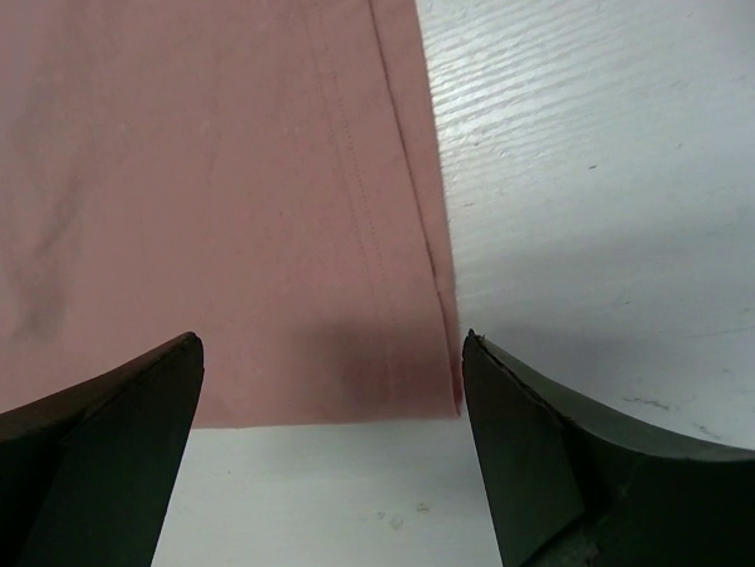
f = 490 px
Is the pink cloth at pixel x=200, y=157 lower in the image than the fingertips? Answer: No
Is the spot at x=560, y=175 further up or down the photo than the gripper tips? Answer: Up
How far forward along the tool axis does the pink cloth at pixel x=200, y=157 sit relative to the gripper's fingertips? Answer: Around 0.096 meters
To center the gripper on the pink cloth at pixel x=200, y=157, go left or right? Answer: Left
